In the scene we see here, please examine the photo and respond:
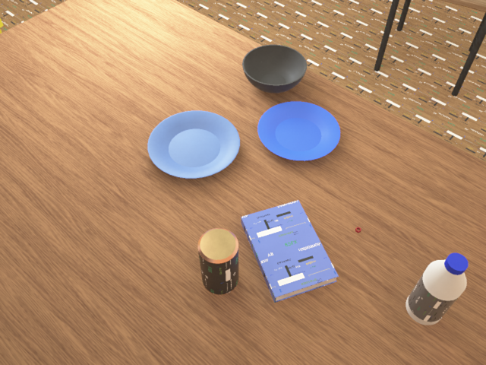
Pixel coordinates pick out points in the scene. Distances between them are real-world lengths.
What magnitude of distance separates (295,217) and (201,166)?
237 millimetres

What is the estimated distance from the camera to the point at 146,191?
0.988 meters

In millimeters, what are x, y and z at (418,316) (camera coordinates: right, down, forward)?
(296, 225, 802)

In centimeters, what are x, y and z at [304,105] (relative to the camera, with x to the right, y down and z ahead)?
(14.4, -18.2, 112.5)

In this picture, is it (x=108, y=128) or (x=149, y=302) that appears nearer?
(x=149, y=302)

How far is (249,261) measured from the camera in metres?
0.887

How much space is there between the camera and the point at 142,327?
809 mm

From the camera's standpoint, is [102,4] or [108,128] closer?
[108,128]

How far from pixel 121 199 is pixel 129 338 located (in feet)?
0.957

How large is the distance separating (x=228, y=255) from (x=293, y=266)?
15.5 centimetres

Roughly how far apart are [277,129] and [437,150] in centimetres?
35.9

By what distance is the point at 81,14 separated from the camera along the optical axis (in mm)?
1385

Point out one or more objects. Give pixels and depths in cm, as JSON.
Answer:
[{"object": "bowl", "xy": [274, 68], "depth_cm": 122.3}, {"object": "plate", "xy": [194, 144], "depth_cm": 106.5}]

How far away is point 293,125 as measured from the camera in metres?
1.101

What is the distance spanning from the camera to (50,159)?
1040mm

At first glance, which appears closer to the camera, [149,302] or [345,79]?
[149,302]

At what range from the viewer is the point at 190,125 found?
109.5 centimetres

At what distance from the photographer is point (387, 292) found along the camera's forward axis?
0.850 metres
